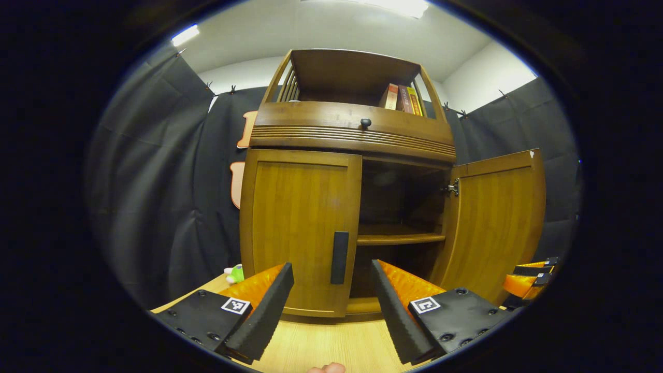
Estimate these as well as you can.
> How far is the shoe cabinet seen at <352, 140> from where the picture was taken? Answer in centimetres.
About 36.4 cm
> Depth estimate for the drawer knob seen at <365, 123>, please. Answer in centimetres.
About 35.6 cm
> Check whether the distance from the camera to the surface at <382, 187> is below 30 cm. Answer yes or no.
No
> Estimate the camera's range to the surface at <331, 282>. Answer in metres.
About 0.307 m
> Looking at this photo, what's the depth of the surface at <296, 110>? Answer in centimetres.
About 37.7 cm
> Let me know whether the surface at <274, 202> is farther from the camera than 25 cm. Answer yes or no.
Yes
